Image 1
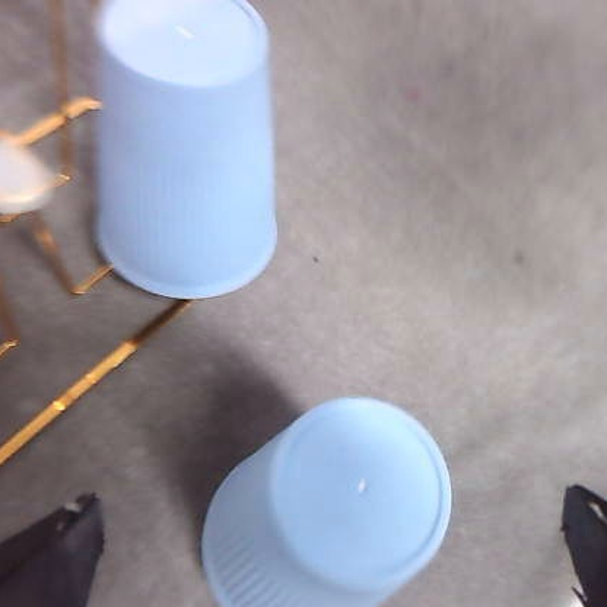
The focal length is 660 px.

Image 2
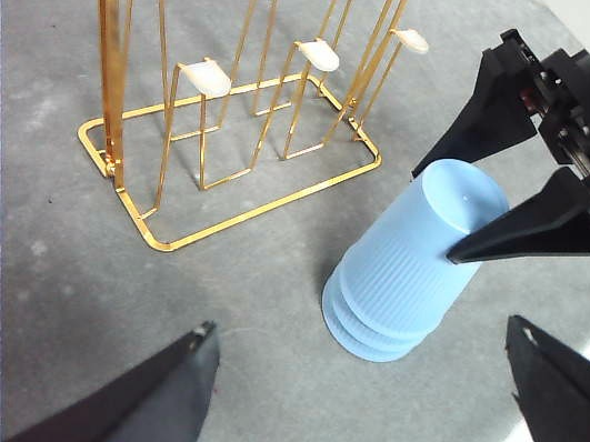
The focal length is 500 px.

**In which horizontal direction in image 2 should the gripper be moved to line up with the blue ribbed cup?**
Right.

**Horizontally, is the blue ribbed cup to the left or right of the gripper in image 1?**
Left.

